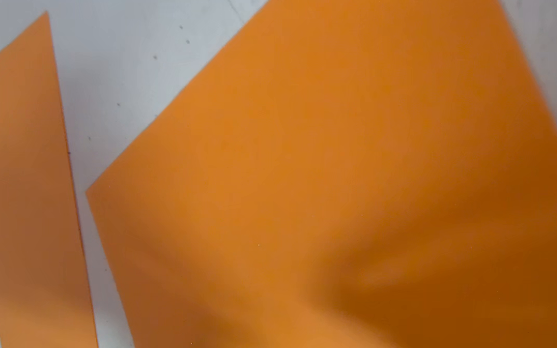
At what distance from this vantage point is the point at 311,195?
4.71 inches

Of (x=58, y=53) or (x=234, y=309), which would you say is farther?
(x=58, y=53)

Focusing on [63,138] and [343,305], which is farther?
[63,138]

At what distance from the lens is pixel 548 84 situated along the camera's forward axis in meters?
0.081

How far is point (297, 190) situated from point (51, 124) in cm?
19.2

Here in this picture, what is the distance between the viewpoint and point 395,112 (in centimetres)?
10.2

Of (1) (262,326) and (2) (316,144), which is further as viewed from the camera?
(1) (262,326)

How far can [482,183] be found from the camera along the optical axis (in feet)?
0.296

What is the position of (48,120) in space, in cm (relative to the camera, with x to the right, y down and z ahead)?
(-14.8, -3.1, 23.5)

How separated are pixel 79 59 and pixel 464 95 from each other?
0.200 meters

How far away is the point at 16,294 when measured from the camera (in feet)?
0.995

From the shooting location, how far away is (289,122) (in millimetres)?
123

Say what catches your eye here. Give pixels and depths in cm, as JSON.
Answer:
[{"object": "paper", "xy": [348, 145], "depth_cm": 11.1}]

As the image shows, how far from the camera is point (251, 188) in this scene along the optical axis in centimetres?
13.5

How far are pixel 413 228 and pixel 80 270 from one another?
21.7 cm

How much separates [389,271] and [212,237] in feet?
0.253

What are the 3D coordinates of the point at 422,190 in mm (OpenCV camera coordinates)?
(42, 5, 99)

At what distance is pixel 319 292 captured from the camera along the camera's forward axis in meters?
0.121
